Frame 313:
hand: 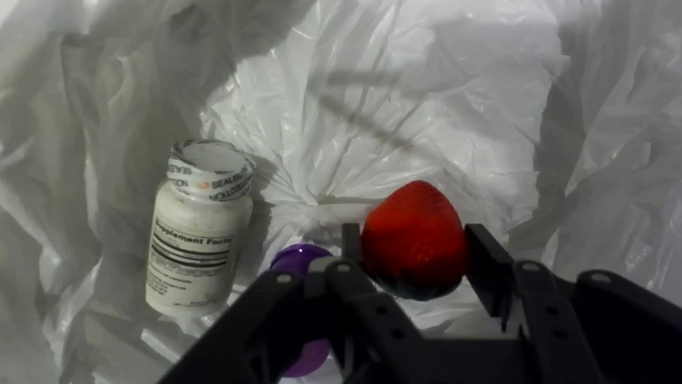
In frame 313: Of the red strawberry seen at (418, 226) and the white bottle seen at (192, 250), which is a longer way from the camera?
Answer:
white bottle
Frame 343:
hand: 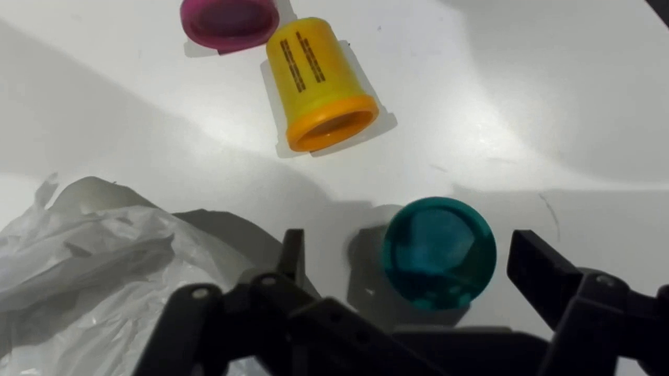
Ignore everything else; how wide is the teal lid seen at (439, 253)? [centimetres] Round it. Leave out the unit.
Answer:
5
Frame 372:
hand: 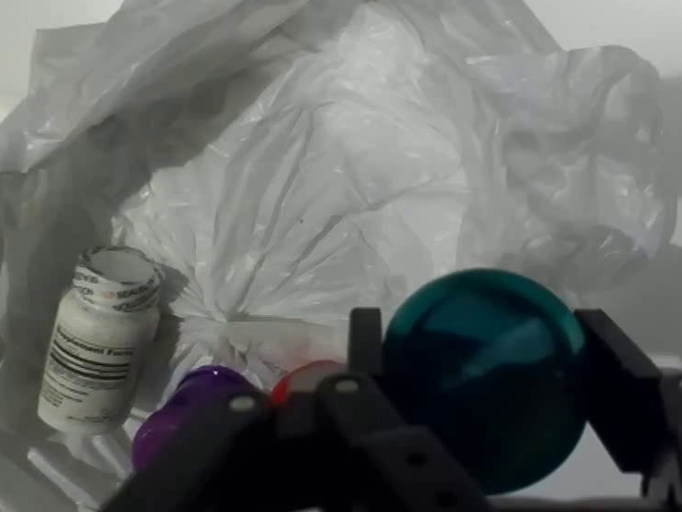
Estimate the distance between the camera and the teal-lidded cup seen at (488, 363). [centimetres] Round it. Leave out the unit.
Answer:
16
